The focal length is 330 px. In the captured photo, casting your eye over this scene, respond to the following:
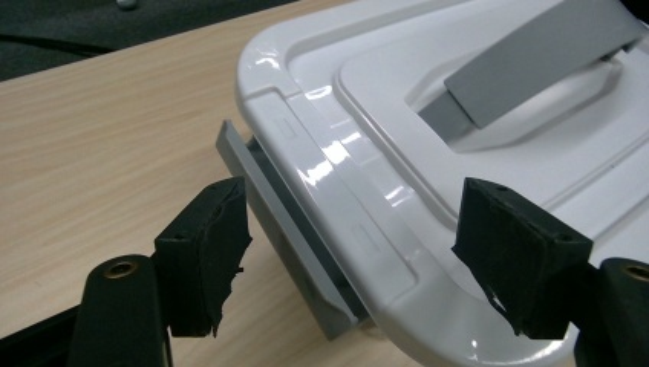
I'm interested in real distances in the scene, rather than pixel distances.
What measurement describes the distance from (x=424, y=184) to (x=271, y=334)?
14.9 centimetres

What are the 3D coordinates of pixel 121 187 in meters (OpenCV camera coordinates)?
(-0.153, 0.004, 0.250)

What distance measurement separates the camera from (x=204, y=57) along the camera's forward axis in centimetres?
33.6

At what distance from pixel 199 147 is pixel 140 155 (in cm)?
4.7

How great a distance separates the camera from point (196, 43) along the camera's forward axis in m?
0.347

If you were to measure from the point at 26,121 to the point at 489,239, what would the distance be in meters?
0.352

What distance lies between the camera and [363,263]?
8.9cm

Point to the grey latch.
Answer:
(283,222)

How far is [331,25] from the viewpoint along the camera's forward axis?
0.550ft

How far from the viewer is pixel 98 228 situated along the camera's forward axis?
0.760ft

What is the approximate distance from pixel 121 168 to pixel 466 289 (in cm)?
26.2

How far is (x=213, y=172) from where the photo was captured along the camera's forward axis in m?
0.265

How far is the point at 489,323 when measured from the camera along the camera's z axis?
0.275 feet

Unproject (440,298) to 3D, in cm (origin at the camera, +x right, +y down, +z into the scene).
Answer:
(3.1, 3.0, 8.6)

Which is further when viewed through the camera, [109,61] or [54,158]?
[109,61]

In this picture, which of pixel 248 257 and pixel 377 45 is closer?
pixel 377 45

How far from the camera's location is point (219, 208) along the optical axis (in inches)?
3.21

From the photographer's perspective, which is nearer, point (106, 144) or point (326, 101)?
point (326, 101)
